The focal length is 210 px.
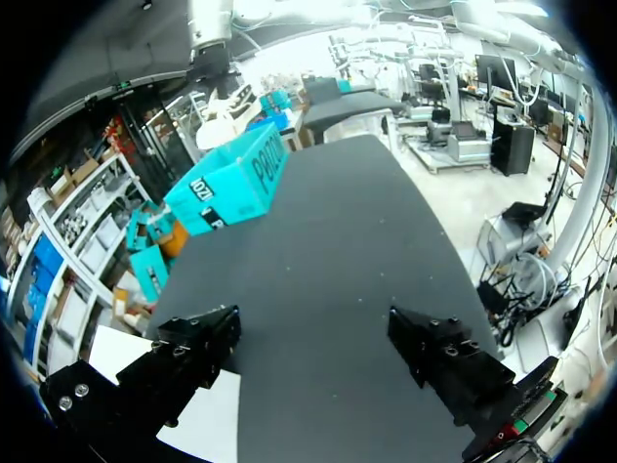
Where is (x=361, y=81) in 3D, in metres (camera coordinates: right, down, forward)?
(1.329, -3.935, 4.206)

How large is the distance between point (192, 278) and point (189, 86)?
186.51 inches

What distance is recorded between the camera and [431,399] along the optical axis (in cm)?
14.3

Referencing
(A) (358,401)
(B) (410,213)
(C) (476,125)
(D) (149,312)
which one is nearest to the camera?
(A) (358,401)

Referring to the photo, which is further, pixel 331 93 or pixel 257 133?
pixel 331 93

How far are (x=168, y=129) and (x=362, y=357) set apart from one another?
15.880ft

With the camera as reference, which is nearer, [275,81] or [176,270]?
[176,270]

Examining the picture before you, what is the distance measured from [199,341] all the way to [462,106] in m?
2.516

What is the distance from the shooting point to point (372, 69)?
3925mm

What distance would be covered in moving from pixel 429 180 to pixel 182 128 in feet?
14.694

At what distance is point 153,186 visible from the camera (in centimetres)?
226.8

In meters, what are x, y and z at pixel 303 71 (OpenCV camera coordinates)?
(-0.201, -4.460, 4.479)

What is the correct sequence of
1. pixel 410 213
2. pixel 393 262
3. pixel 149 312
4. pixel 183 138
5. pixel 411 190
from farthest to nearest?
pixel 183 138 > pixel 149 312 > pixel 411 190 > pixel 410 213 > pixel 393 262

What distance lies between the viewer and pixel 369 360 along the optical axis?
21.1 cm

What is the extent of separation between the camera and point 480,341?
6.47 inches

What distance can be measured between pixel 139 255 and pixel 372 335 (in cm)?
164.2

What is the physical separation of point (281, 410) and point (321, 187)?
49.8cm

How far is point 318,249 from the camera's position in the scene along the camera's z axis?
0.379 metres

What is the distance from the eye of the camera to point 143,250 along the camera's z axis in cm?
118.8

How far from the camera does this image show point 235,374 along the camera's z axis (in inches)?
9.40

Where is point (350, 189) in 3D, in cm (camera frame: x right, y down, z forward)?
(10.3, -10.5, 49.1)

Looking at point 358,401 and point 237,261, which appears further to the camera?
point 237,261

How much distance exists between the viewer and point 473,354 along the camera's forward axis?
0.045 meters
